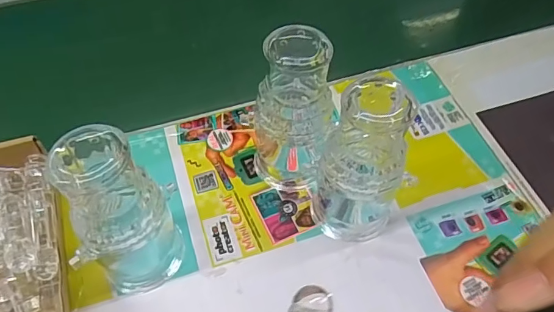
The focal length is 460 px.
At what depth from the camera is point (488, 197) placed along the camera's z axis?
483mm

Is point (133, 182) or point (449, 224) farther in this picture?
point (449, 224)

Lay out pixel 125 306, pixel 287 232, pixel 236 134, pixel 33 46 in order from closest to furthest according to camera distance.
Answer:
1. pixel 125 306
2. pixel 287 232
3. pixel 236 134
4. pixel 33 46

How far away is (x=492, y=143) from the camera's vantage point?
522 millimetres

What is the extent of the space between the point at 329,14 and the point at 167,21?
9.93 inches

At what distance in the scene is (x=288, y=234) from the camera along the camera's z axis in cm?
46.0

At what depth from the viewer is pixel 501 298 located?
0.126 m

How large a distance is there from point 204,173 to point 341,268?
17.6 centimetres

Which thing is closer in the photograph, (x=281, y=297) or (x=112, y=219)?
(x=112, y=219)

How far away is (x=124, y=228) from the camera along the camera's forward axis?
345mm

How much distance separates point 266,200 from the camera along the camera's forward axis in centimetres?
48.0

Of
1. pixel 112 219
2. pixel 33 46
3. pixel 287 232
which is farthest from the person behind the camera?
pixel 33 46

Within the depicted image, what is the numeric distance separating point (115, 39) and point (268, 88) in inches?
15.20

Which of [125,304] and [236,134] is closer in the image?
[125,304]

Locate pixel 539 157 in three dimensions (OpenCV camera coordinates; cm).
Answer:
(31.8, 0.2, 55.1)

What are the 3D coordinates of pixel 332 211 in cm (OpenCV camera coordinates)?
(5.5, 5.5, 45.0)

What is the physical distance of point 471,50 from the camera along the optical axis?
0.571 meters

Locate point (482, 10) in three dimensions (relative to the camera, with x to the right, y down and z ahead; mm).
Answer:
(380, -268, 837)

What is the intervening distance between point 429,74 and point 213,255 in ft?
1.141

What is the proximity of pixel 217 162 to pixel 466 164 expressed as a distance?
278mm

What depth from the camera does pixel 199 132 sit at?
524 mm

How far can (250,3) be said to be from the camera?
2.304 feet

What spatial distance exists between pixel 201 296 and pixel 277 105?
0.616 feet
